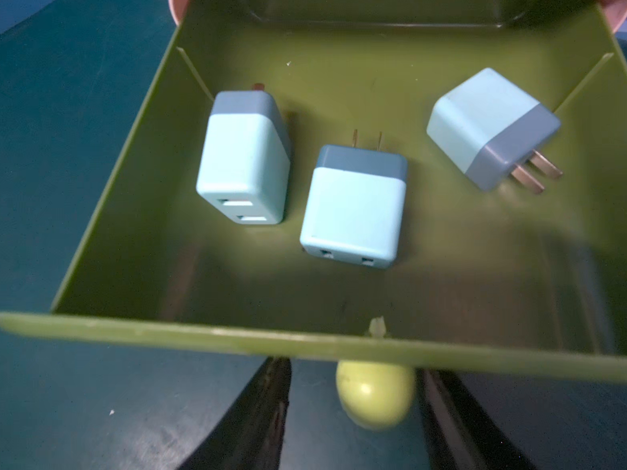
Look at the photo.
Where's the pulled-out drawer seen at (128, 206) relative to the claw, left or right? Left
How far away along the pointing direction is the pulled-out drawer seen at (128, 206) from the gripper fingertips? ~34 millimetres
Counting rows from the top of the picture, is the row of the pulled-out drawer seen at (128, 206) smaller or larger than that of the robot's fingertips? Smaller
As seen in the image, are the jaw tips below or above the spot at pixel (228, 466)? Above
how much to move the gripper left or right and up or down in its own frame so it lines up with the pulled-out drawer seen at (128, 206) Left: 89 millimetres, then up: 47 millimetres
